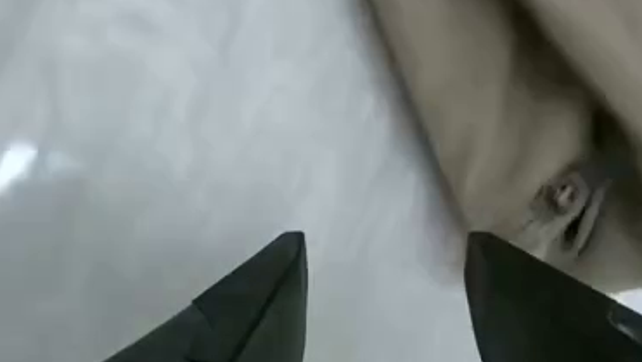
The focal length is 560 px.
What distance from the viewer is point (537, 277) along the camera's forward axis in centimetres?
8.3

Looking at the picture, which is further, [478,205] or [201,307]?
[478,205]

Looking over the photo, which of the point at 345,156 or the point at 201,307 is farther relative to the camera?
the point at 345,156

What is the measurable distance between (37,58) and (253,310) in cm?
10.7

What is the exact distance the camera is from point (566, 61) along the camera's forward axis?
183mm

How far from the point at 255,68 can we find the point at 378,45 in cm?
4.4

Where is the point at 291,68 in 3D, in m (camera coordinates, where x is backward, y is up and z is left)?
(-0.171, 0.035, 0.009)

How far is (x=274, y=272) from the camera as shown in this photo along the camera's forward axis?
0.284 feet

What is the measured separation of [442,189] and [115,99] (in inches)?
4.21

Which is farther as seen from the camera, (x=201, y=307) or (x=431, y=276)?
(x=431, y=276)

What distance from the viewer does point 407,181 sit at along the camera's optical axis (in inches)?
7.25

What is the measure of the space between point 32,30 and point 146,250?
64mm

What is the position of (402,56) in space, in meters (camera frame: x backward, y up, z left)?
(-0.178, 0.040, -0.026)

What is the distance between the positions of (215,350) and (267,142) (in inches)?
4.22

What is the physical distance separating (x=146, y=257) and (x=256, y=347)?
91 millimetres

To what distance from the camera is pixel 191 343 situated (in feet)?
0.213

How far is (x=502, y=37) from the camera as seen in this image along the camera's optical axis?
0.185 meters

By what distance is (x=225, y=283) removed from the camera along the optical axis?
8.3cm

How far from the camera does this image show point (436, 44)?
180 millimetres

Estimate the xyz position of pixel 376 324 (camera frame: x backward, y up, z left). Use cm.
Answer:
(-17.6, -4.5, -1.7)

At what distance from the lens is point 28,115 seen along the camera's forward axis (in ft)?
0.466
